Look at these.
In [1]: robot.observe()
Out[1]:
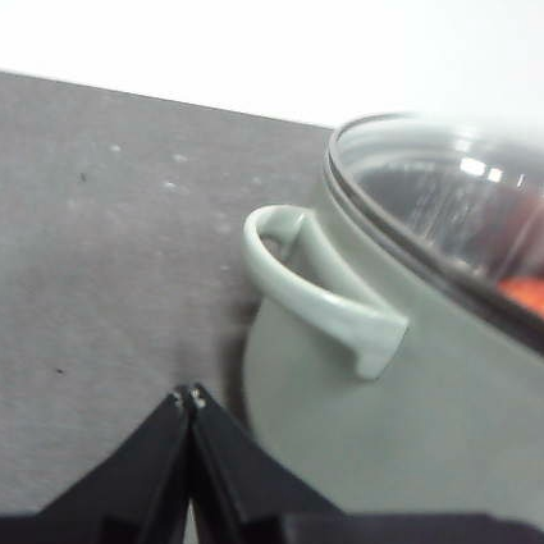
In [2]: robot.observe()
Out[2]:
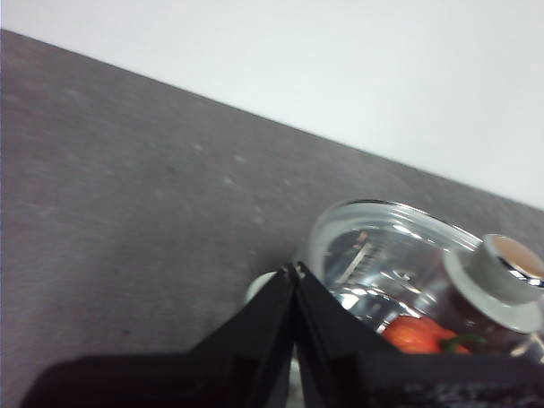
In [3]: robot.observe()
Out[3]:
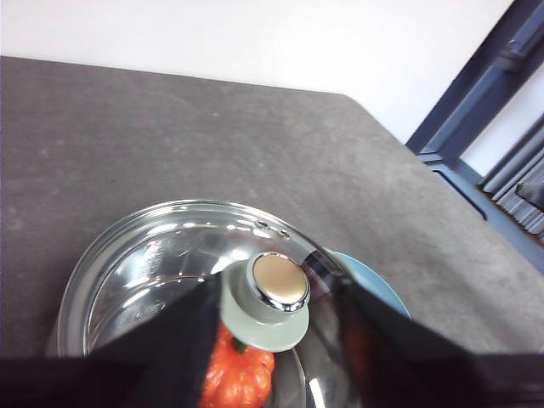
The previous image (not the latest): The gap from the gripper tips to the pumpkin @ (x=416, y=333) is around 20.6 cm.
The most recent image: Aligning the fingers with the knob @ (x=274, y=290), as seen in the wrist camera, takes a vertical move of 6.1 cm down.
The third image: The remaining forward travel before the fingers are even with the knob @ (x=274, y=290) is 8.9 cm.
